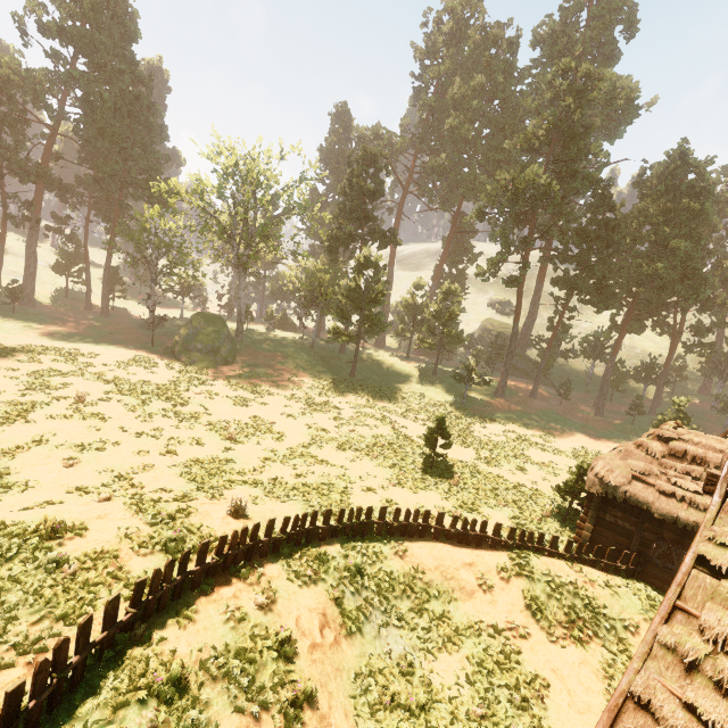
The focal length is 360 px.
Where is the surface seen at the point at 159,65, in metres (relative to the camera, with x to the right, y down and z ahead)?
(-39.27, -57.42, 70.00)

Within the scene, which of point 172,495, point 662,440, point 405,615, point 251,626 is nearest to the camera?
point 251,626

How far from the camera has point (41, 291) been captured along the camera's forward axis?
162 feet

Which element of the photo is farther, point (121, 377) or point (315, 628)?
point (121, 377)

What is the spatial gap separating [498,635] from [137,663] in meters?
11.1

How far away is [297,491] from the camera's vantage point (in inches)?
647

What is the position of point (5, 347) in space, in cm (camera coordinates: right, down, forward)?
(-2716, -125, 2755)

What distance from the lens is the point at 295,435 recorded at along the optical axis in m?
24.1

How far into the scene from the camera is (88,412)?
66.3 feet

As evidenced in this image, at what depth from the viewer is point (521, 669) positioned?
1138 centimetres

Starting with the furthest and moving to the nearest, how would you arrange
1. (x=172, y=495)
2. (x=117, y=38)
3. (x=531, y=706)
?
(x=117, y=38)
(x=172, y=495)
(x=531, y=706)

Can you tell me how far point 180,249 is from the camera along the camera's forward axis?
40.8 meters

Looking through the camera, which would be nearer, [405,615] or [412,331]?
[405,615]

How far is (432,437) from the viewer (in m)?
21.7

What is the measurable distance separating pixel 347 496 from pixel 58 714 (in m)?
11.8

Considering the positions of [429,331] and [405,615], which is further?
[429,331]

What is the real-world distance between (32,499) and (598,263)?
5002 centimetres

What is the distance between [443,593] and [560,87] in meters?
50.0

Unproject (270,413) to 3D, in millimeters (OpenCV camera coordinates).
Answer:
(-7062, 3723, 27391)

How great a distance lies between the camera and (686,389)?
2191 inches

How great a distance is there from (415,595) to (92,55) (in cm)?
6024

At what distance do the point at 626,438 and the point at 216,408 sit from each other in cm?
4182

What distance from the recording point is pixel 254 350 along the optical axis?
4212cm
